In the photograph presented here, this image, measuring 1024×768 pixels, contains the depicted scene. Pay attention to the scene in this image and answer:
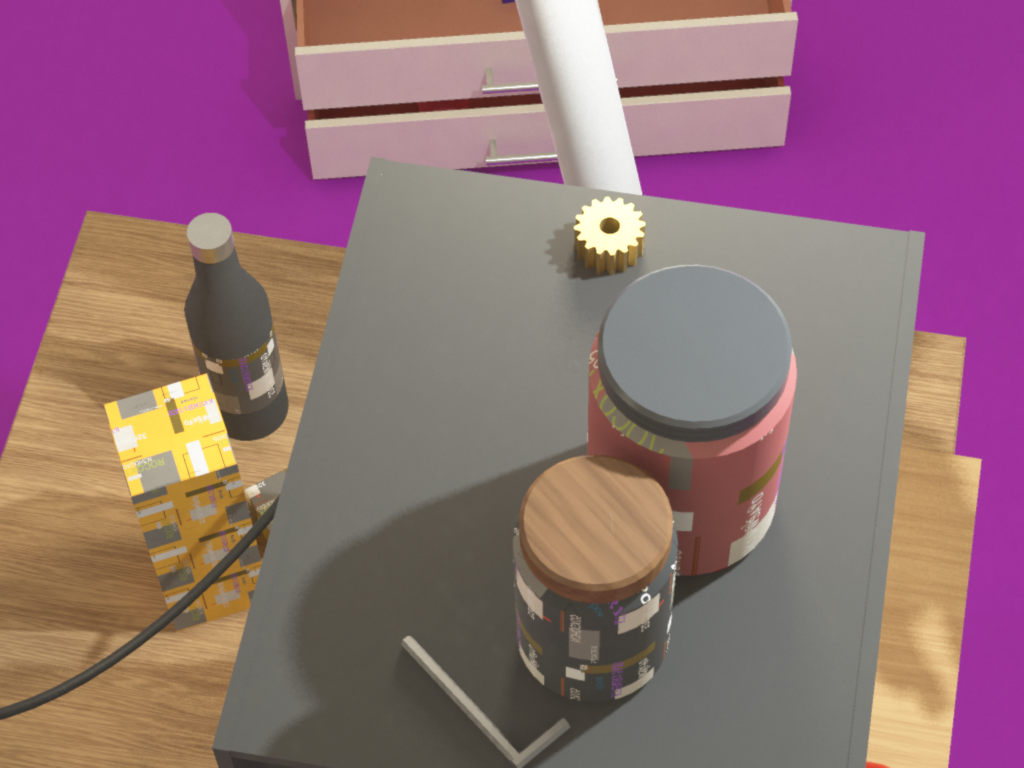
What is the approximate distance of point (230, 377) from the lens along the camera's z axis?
164.8 centimetres

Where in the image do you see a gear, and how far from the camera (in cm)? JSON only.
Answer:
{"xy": [609, 236], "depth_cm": 108.2}

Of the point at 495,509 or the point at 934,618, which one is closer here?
the point at 495,509

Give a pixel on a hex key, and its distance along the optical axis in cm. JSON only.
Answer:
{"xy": [479, 715], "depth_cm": 96.9}

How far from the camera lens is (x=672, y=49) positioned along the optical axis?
8.936 feet

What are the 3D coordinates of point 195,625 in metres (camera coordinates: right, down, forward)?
(-0.227, 0.173, 1.645)

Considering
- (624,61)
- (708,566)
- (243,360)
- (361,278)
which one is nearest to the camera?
(708,566)

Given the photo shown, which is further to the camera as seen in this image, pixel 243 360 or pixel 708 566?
pixel 243 360

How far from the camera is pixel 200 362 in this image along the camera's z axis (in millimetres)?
1650

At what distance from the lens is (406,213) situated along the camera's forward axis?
3.649ft

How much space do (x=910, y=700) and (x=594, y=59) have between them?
53.6 centimetres

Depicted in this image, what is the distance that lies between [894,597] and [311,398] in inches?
27.92

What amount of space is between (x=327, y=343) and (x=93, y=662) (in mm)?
636

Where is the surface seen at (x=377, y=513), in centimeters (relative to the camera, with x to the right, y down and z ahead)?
(-6.0, 5.8, 102.6)

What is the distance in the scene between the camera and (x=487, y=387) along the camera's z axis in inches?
41.72

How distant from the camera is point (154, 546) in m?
1.533

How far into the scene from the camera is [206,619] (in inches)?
64.68

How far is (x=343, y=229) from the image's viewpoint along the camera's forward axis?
9.325 feet

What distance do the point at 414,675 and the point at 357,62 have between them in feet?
5.885
